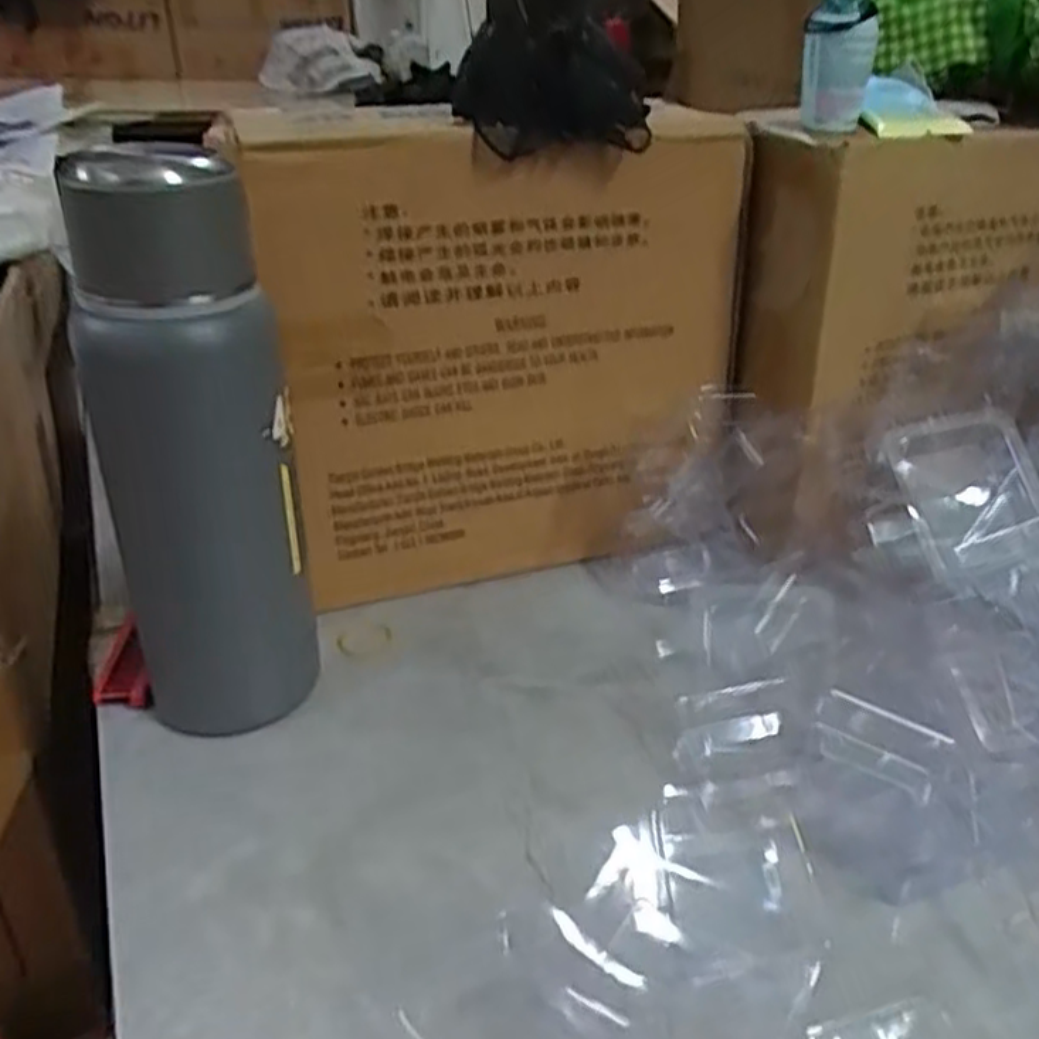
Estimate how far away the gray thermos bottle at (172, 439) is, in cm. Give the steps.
Opposite edges: (142, 144), (240, 735)
Real span: about 27.7 cm
Span in pixels = sqrt((240 - 142)^2 + (735 - 144)^2) = 599 px
Focal length: about 950 px
Depth = focal length * real span / span in pixels = 950 * 27.7 / 599 = 43.9 cm
